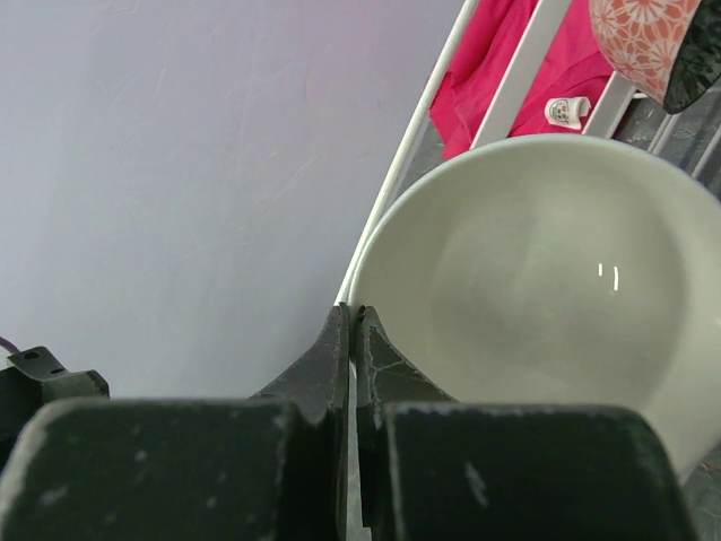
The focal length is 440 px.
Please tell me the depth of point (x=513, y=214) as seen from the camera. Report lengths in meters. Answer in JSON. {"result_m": 0.149}
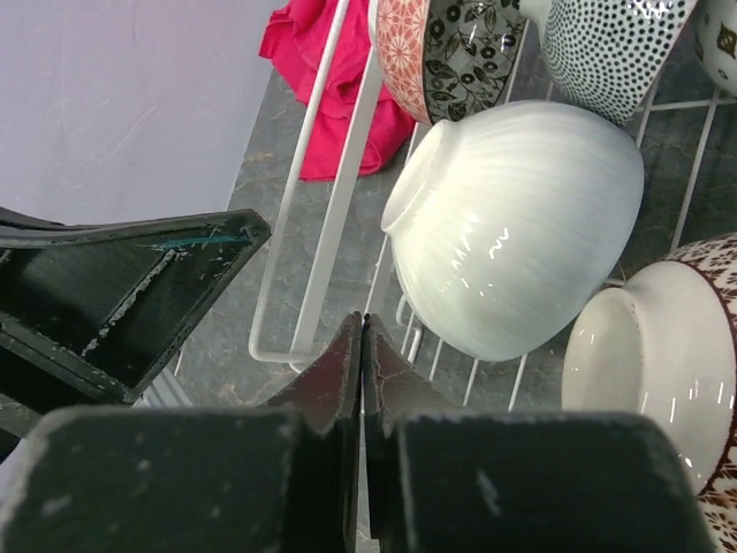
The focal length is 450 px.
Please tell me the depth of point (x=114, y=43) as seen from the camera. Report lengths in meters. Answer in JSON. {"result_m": 0.525}
